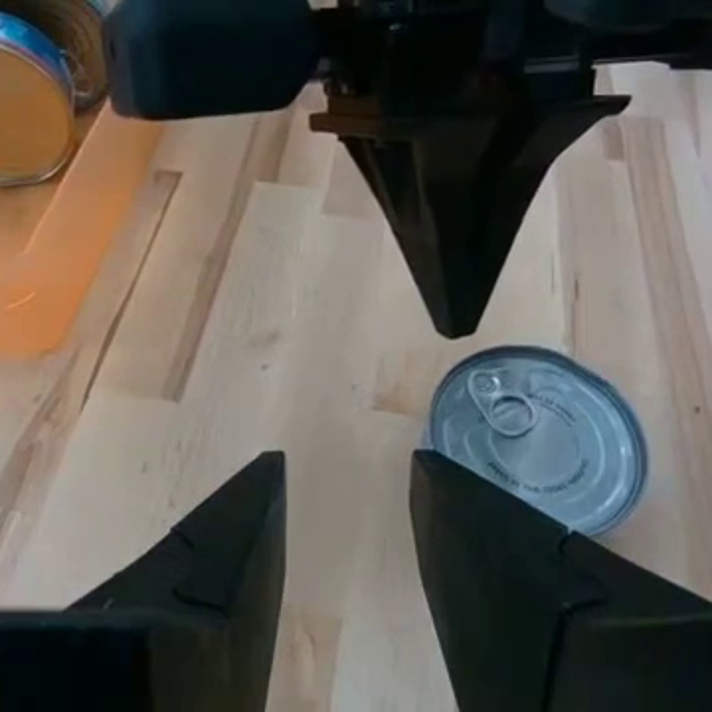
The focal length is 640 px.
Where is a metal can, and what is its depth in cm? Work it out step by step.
Location: (533, 422)
Opposite edges: (448, 373), (642, 485)
Size in pixels = sqrt((642 - 448)^2 + (485 - 373)^2) = 224 px
Actual size ≈ 8.4 cm
Distance = focal length * actual size / size in pixels = 640 * 8.4 / 224 = 24.0 cm
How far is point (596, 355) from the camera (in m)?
0.311
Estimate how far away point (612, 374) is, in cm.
30.5
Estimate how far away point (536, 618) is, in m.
0.064
